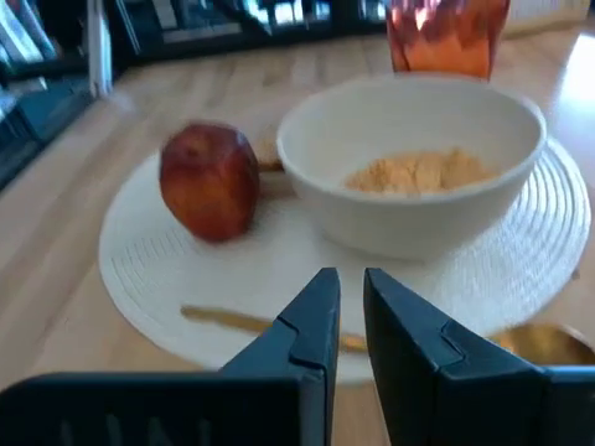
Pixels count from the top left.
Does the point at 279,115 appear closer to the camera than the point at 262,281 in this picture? nope
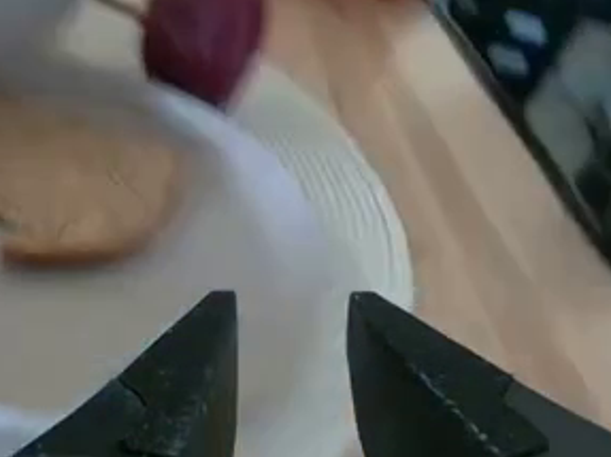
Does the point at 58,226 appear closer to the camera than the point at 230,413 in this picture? nope
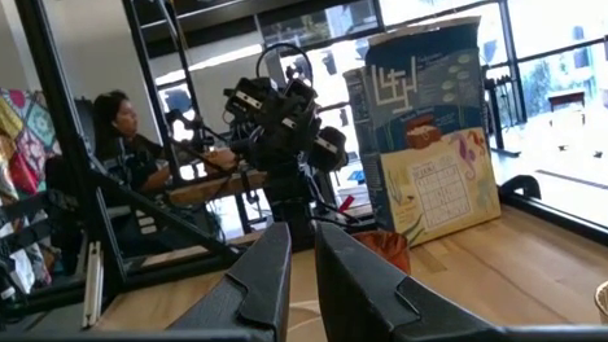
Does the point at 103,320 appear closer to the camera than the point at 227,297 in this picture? nope
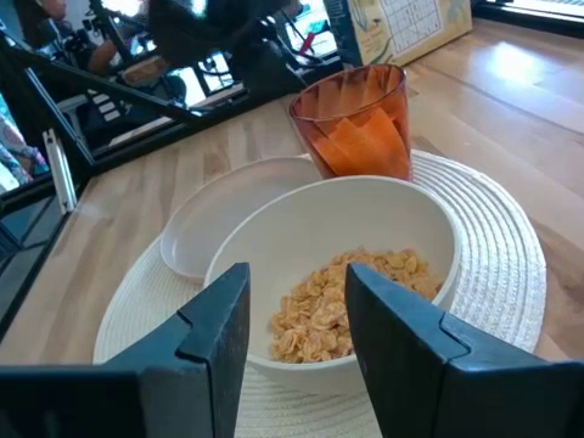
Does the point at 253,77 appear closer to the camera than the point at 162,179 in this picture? yep
